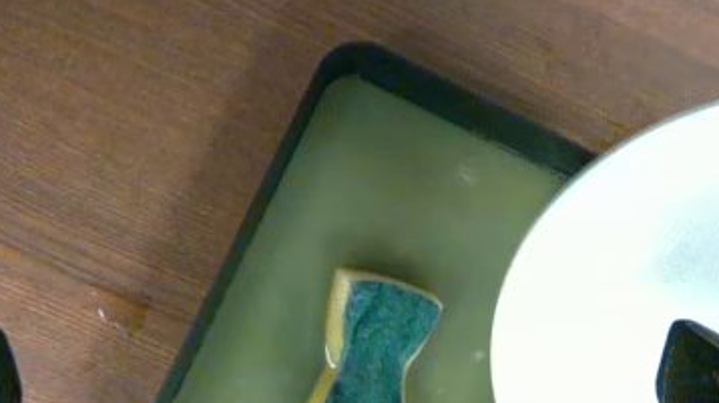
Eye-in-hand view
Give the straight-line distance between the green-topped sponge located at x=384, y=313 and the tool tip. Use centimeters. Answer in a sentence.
Distance from the claw tips to the green-topped sponge located at x=384, y=313 is estimated at 23.9 cm.
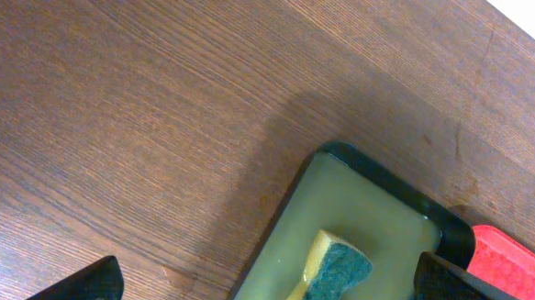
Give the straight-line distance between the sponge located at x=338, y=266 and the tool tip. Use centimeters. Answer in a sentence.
Distance from the claw tips to the sponge located at x=338, y=266 is estimated at 19.6 cm.
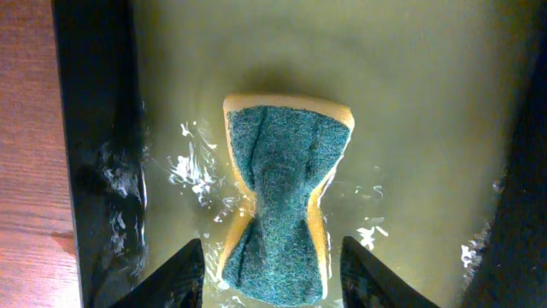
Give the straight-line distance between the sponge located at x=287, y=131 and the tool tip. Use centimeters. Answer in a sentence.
Distance from the claw tips to the sponge located at x=287, y=131 is estimated at 4.6 cm.
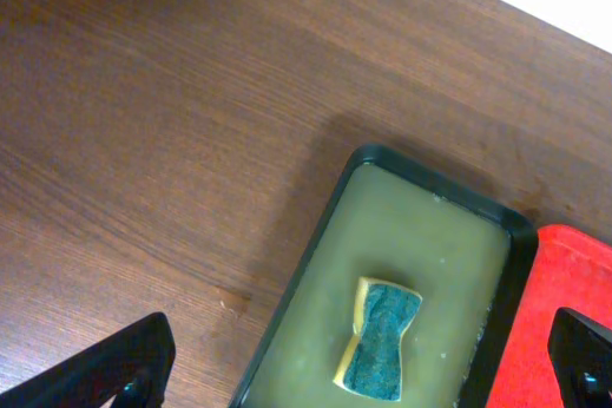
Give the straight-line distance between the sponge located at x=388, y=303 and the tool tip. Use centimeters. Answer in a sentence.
Distance from the claw tips to the sponge located at x=388, y=303 is estimated at 23.9 cm.
